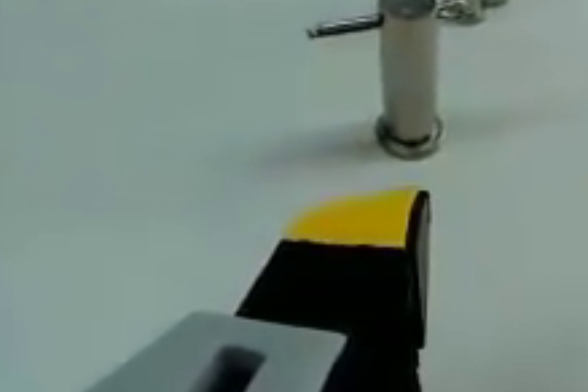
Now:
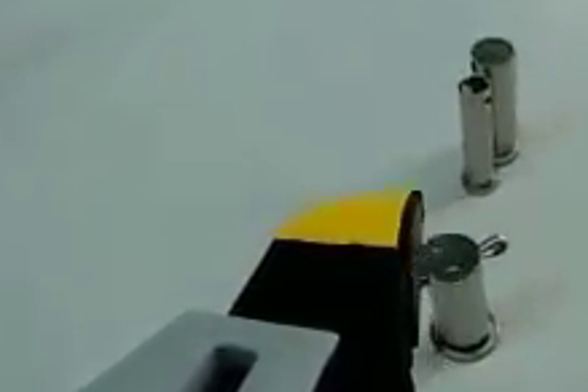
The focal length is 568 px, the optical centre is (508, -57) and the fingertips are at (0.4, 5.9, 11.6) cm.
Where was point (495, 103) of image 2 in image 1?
out of view
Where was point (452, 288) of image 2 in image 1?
[404, 35]
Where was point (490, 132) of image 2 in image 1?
out of view
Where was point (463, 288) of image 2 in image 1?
[415, 40]
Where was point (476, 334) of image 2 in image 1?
[420, 131]
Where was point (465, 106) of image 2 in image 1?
out of view
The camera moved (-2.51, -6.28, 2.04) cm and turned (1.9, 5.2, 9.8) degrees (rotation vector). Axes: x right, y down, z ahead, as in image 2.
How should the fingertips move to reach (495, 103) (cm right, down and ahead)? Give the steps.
In image 1: out of view, so can't triangulate
Depth by eye ≈ 24.7 cm
Right of the camera = (x - centre x) * depth / focal length = (495 - 508) * 24.7 / 568 = -0.6 cm
Down from the camera = (y - centre y) * depth / focal length = (103 - (-57)) * 24.7 / 568 = 7.0 cm
From the fingertips = (right, down, depth) - fingertips = (-0.6, 7.0, 24.7) - (0.4, 5.9, 11.6) = (-1.0, 1.1, 13.1) cm
Is that point where the fingertips would close? no
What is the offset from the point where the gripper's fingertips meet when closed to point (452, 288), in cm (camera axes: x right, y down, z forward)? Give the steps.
In image 1: (404, 35)
Lens distortion: too large to triangulate
Depth by eye ≈ 14.7 cm
Right of the camera ≈ -1.7 cm
Down from the camera ≈ 10.4 cm
From the fingertips = (right, down, depth) - fingertips = (-1.7, 10.4, 14.7) - (0.4, 5.9, 11.6) = (-2.1, 4.5, 3.1) cm
Is that point where the fingertips would close? no
